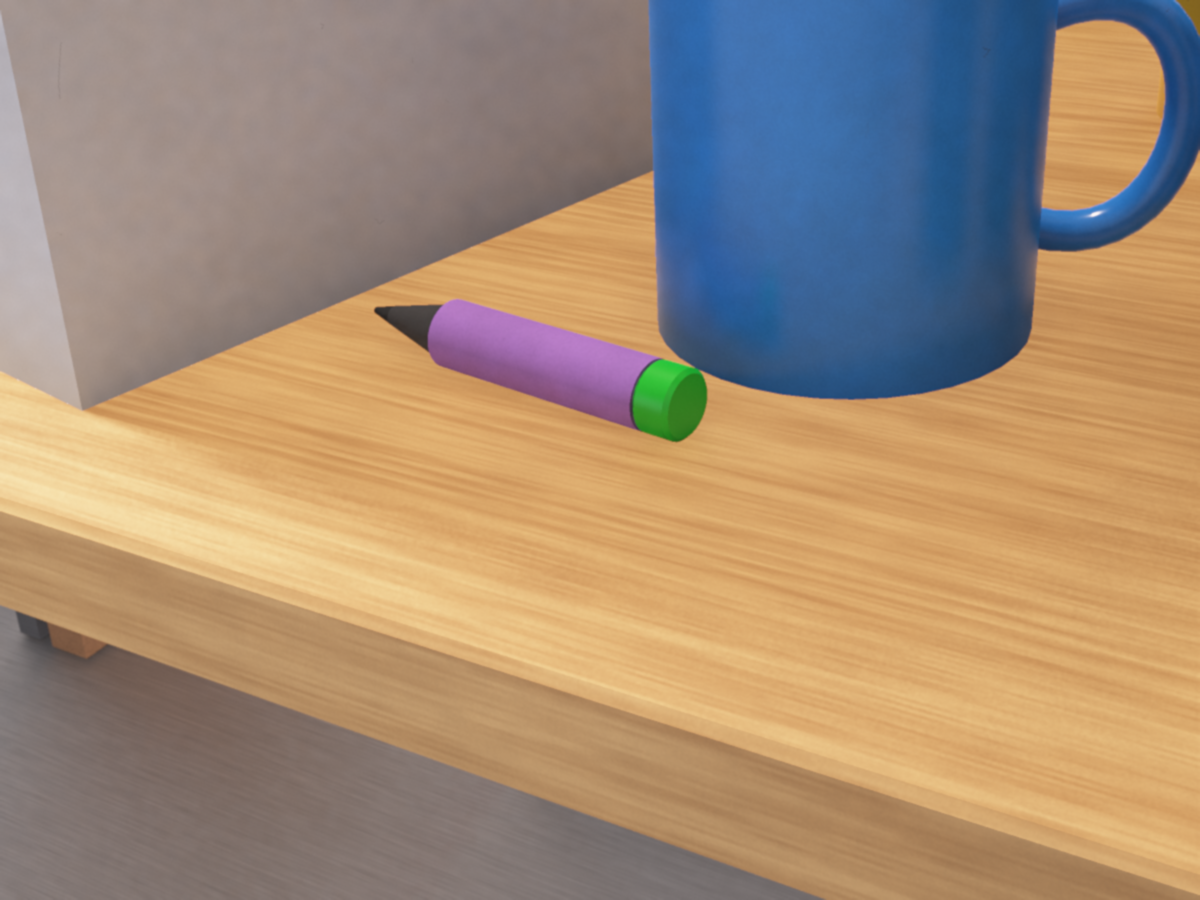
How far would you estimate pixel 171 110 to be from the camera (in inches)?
15.65

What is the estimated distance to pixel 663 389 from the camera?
1.206 feet

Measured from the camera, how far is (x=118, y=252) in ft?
1.30

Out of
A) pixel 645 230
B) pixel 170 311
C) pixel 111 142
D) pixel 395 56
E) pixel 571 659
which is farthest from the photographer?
pixel 645 230

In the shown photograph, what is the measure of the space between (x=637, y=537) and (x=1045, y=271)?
0.17 metres

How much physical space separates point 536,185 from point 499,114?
0.03 metres

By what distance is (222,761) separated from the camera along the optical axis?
1742 mm

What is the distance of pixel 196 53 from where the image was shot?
398 mm

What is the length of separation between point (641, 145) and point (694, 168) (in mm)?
145

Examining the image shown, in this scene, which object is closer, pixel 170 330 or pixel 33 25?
pixel 33 25

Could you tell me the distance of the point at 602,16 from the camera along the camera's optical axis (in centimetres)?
49.7

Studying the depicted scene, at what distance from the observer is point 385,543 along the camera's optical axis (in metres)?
0.34

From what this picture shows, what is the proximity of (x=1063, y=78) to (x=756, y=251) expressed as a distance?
26.8 cm

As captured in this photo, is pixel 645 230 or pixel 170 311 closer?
pixel 170 311

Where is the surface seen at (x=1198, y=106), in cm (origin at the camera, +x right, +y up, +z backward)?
(13.7, 7.8, -39.5)

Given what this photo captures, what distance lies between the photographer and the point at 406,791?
5.538 ft

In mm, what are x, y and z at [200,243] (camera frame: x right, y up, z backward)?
(-96, 49, -414)
